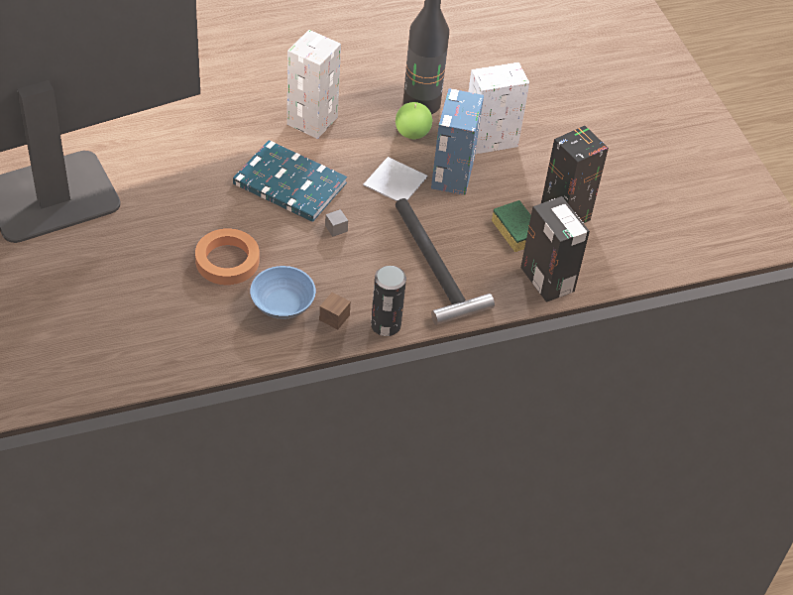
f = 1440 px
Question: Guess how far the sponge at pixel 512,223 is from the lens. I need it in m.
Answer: about 2.64 m

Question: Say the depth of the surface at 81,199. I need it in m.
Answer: about 2.64 m

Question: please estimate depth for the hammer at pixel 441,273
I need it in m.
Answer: about 2.56 m

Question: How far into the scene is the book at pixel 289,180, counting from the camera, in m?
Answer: about 2.69 m

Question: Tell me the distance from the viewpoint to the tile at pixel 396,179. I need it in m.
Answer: about 2.73 m

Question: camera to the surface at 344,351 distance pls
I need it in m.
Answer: about 2.47 m

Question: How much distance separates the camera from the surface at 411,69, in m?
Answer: about 2.78 m

